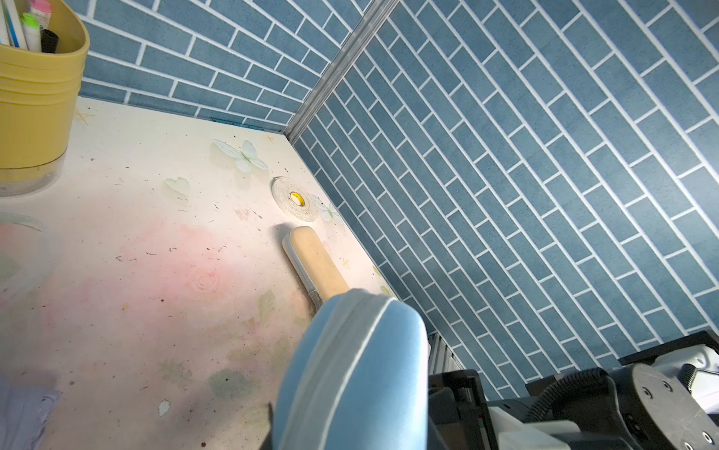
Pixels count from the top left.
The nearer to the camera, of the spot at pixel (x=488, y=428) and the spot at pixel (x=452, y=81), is the spot at pixel (x=488, y=428).
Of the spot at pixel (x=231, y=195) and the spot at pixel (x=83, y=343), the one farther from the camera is the spot at pixel (x=231, y=195).
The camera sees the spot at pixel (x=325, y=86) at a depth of seventy centimetres.
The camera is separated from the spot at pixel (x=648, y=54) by forty-six centimetres.
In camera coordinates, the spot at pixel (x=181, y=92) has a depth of forty-seven centimetres.
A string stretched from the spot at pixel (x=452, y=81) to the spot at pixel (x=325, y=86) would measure thirty-three centimetres.
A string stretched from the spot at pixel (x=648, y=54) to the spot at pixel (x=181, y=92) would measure eighty-five centimetres.
